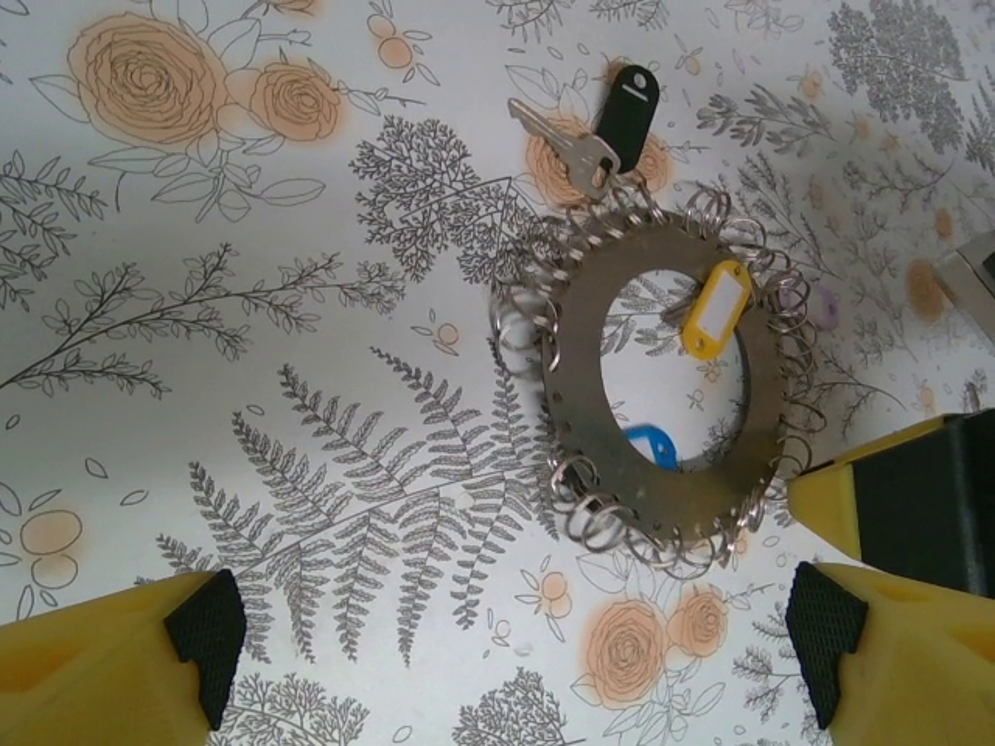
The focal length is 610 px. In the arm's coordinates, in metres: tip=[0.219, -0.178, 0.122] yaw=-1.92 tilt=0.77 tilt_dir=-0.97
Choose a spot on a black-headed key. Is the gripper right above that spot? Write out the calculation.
Black-headed key: at (628, 106)
Where the gripper would land: (340, 532)
Offset right in the picture ≈ 0.111 m
Offset up in the picture ≈ 0.167 m
Picture right, in the arm's axes = (cos(yaw), sin(yaw)) = (cos(-1.92), sin(-1.92)) = (-0.342, -0.940)
Picture up, in the arm's axes = (-sin(yaw), cos(yaw)) = (0.940, -0.342)
Move = offset right × picture right + offset up × picture up = 0.111 × (-0.342, -0.940) + 0.167 × (0.940, -0.342) = (0.119, -0.161) m
Goal = tip + move = (0.219, -0.178) + (0.119, -0.161) = (0.338, -0.339) m
Distance to move = √(0.119² + (-0.161)²) = 0.200 m
Lined up (within 0.02 m)? 0.200 ≥ 0.02, so no
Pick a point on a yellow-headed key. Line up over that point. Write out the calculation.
Yellow-headed key: at (715, 306)
Where the gripper would land: (340, 532)
Offset right in the picture ≈ 0.160 m
Offset up in the picture ≈ 0.088 m
Picture right, in the arm's axes = (cos(yaw), sin(yaw)) = (cos(-1.92), sin(-1.92)) = (-0.342, -0.940)
Picture up, in the arm's axes = (-sin(yaw), cos(yaw)) = (0.940, -0.342)
Move = offset right × picture right + offset up × picture up = 0.160 × (-0.342, -0.940) + 0.088 × (0.940, -0.342) = (0.028, -0.180) m
Goal = tip + move = (0.219, -0.178) + (0.028, -0.180) = (0.247, -0.358) m
Distance to move = √(0.028² + (-0.180)²) = 0.182 m
Lined up before the move (within 0.02 m)? 0.182 ≥ 0.02, so no
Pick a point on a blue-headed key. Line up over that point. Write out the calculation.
Blue-headed key: at (656, 445)
Where the gripper would land: (340, 532)
Offset right in the picture ≈ 0.128 m
Offset up in the picture ≈ 0.028 m
Picture right, in the arm's axes = (cos(yaw), sin(yaw)) = (cos(-1.92), sin(-1.92)) = (-0.342, -0.940)
Picture up, in the arm's axes = (-sin(yaw), cos(yaw)) = (0.940, -0.342)
Move = offset right × picture right + offset up × picture up = 0.128 × (-0.342, -0.940) + 0.028 × (0.940, -0.342) = (-0.017, -0.130) m
Goal = tip + move = (0.219, -0.178) + (-0.017, -0.130) = (0.202, -0.308) m
Distance to move = √((-0.017)² + (-0.130)²) = 0.131 m
Lined up before the move (within 0.02 m)? 0.131 ≥ 0.02, so no
